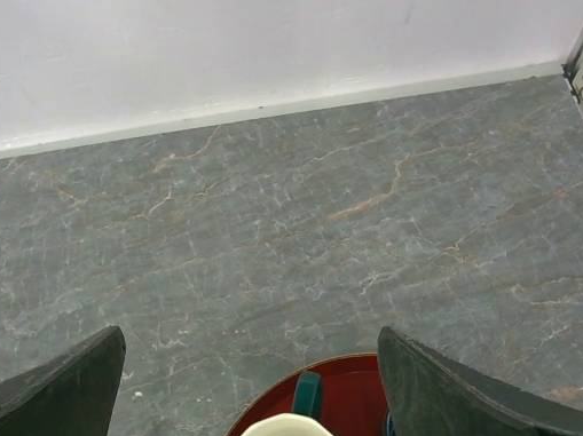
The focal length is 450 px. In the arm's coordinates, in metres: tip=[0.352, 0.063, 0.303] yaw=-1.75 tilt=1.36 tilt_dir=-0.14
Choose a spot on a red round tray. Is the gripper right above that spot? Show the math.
Red round tray: pixel (355, 405)
Where the gripper would land: (302, 426)
Gap right in the image ~ 0.038 m
Gap up in the image ~ 0.034 m
Image right, in the arm's axes = (cos(yaw), sin(yaw)) = (cos(-1.75), sin(-1.75)) = (-0.178, -0.984)
Image up, in the arm's axes = (-sin(yaw), cos(yaw)) = (0.984, -0.178)
Move = gap right * image right + gap up * image up = 0.038 * (-0.178, -0.984) + 0.034 * (0.984, -0.178) = (0.027, -0.043) m
Target = tip + move = (0.352, 0.063) + (0.027, -0.043) = (0.379, 0.020) m
Length of the move = sqrt(0.027**2 + (-0.043)**2) = 0.051 m
Lined up (within 0.02 m)? 0.051 >= 0.02, so no
